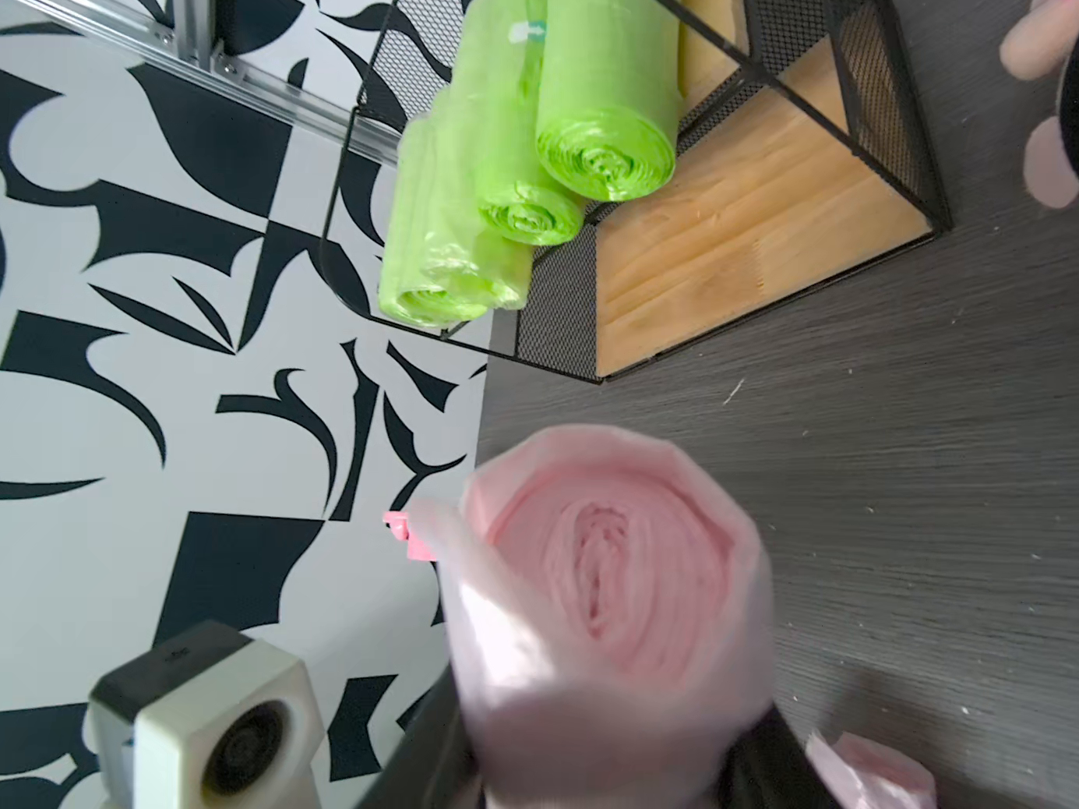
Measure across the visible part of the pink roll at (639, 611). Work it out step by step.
True size ≈ 4.4 cm
Endpoints: (452, 661), (769, 577)
Size in pixels = √((769 − 452)² + (661 − 577)²) = 328 px
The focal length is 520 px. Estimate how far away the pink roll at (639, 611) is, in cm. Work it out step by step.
Distance from the camera = focal length × true size / size in pixels = 520 × 4.4 / 328 = 7.0 cm
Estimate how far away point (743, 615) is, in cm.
7.0
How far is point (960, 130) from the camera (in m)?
0.277
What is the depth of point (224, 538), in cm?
57.8
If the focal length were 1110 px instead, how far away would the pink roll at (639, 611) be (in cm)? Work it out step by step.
Distance from the camera = focal length × true size / size in pixels = 1110 × 4.4 / 328 = 14.9 cm
